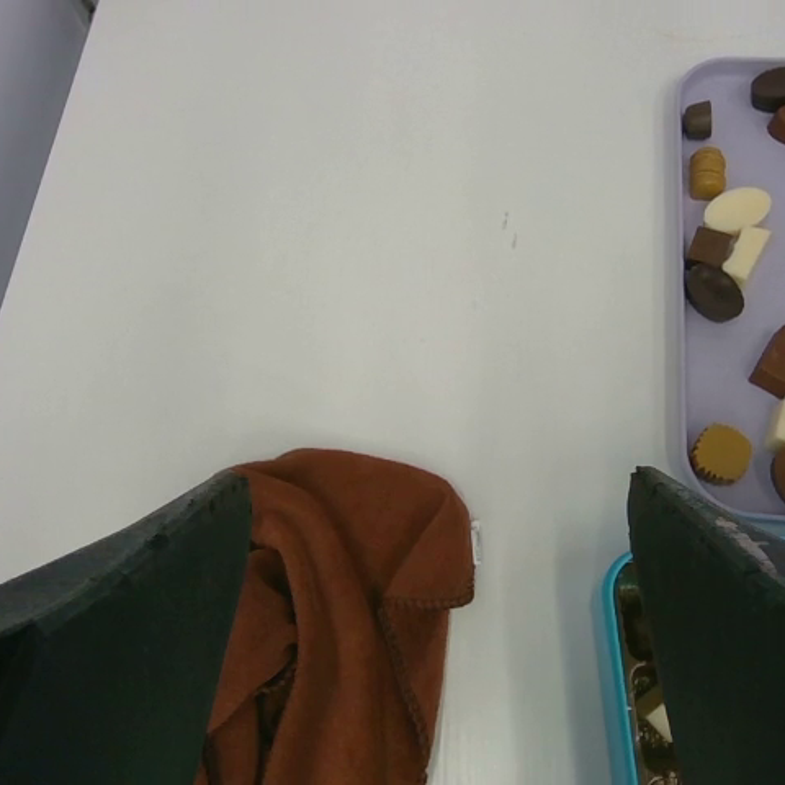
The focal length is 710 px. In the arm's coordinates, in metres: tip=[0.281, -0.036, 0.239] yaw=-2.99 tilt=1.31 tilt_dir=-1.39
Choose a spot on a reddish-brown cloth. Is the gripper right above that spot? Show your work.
Reddish-brown cloth: at (360, 563)
Where the gripper would land: (487, 615)
Error right in the picture ~ -0.064 m
Error up in the picture ~ 0.026 m
Picture right, in the arm's axes = (cos(yaw), sin(yaw)) = (cos(-2.99), sin(-2.99)) = (-0.989, -0.151)
Picture up, in the arm's axes = (-sin(yaw), cos(yaw)) = (0.151, -0.989)
Move = error right * picture right + error up * picture up = -0.064 * (-0.989, -0.151) + 0.026 * (0.151, -0.989) = (0.067, -0.016) m
Goal = tip + move = (0.281, -0.036) + (0.067, -0.016) = (0.348, -0.052) m
Length of the move = sqrt(0.067**2 + (-0.016)**2) = 0.069 m
Lined up (within 0.02 m)? 0.069 >= 0.02, so no
